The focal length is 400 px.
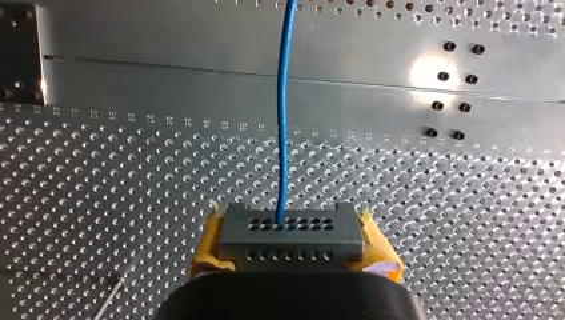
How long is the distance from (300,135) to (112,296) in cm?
30.8

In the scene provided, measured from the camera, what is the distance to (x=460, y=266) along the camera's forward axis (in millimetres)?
493

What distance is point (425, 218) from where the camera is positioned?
47.3 cm

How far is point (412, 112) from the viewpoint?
435 millimetres

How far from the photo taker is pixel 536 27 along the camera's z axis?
409 millimetres

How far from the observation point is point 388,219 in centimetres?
47.3

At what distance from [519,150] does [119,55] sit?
44.3 centimetres

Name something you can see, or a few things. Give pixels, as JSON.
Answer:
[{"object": "grey connector", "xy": [293, 223]}, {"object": "blue cable", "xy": [284, 119]}]

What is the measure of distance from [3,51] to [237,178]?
0.887ft

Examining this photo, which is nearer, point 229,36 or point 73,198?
point 229,36

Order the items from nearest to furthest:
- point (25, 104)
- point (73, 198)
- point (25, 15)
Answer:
1. point (25, 15)
2. point (25, 104)
3. point (73, 198)

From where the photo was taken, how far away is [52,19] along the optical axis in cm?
40.2

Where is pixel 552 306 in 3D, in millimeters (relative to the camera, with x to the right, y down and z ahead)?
(343, 172, 513)

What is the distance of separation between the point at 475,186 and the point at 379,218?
0.374ft

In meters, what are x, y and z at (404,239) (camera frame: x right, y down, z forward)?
(0.144, 0.082, 0.482)

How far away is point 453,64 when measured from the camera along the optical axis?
0.42m

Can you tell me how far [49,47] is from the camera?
0.41 m

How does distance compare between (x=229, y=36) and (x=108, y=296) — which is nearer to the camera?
(x=229, y=36)
